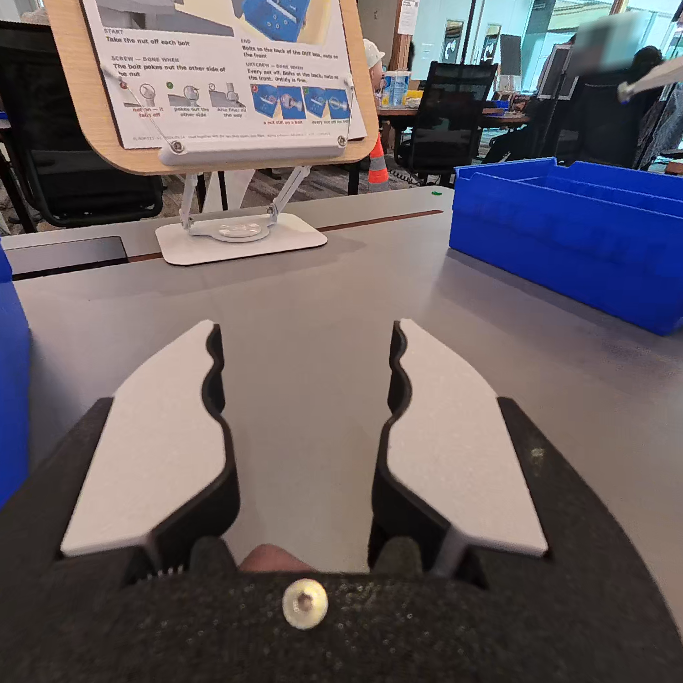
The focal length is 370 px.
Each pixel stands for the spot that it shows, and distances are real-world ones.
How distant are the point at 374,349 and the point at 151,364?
236mm

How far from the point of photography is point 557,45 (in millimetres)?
2689

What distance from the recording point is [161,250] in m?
0.467

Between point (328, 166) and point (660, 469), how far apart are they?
527.3cm

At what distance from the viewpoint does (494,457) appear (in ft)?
0.254

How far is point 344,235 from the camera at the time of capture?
0.561m

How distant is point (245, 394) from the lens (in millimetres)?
261

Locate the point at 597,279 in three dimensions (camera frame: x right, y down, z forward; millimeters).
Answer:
(252, -61, 393)

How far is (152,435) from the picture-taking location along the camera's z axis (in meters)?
0.075

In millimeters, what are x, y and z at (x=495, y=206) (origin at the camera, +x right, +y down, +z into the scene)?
(178, -158, 455)

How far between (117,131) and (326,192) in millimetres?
3716

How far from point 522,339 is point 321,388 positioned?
19.6 centimetres

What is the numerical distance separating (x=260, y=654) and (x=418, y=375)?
0.229 feet

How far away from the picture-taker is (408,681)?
42 millimetres

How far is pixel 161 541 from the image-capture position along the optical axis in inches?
2.31

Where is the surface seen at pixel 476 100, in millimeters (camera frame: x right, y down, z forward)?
(885, -1623, 2599)

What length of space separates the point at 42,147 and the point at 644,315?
1855 millimetres

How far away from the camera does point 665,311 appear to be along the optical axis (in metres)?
0.356
